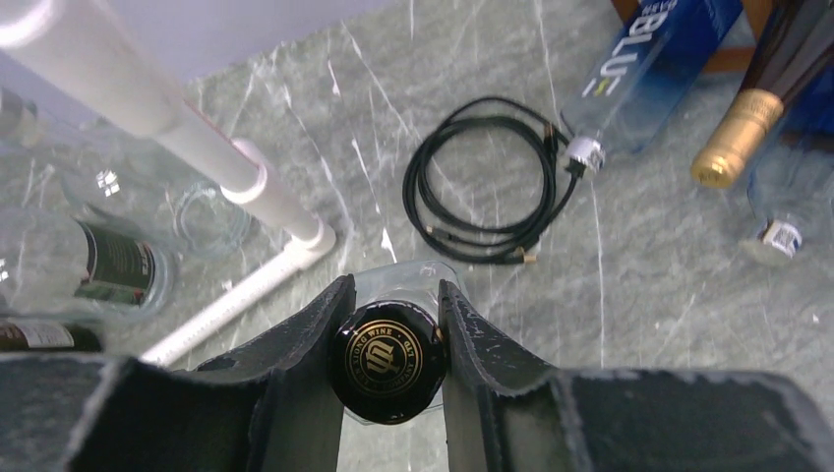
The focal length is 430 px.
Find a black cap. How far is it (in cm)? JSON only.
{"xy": [387, 358], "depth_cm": 11.1}
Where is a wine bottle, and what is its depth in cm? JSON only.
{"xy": [795, 49], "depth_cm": 28.0}
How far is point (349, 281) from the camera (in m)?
0.138
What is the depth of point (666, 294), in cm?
39.7
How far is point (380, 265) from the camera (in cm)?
43.9
